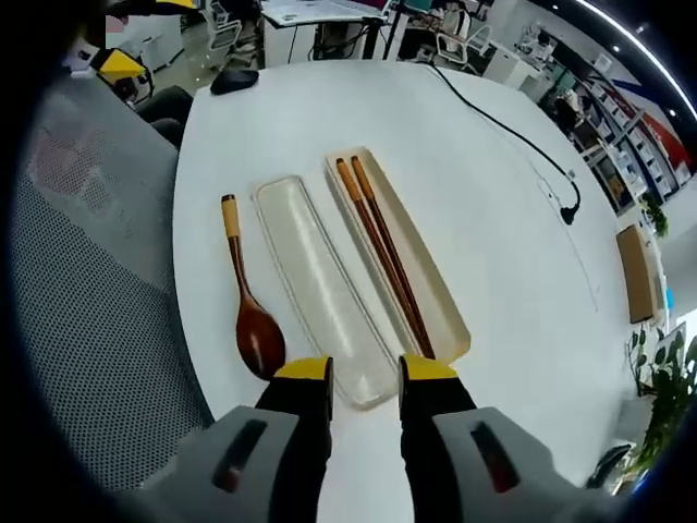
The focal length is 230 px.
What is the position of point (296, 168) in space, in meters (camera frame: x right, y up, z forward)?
(-0.072, 0.101, 0.244)

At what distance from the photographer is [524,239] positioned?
0.863ft

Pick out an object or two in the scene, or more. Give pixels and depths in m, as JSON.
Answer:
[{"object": "white table", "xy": [457, 163], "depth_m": 0.293}]

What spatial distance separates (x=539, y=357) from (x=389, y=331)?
0.682 ft

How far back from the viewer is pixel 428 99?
1.193 ft

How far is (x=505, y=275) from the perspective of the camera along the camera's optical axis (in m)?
0.23

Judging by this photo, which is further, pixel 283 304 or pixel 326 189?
pixel 326 189

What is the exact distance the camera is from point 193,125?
0.26m

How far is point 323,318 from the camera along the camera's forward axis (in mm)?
188

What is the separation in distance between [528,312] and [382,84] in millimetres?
460

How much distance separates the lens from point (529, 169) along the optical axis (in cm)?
34.2

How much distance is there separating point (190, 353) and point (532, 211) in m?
0.48

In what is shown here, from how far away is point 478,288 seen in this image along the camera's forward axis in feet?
0.73

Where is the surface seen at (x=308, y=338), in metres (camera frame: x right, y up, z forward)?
(-0.042, -0.068, 0.179)

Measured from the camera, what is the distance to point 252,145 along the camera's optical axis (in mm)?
250

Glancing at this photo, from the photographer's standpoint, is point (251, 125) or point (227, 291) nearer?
point (227, 291)

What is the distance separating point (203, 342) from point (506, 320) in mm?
309
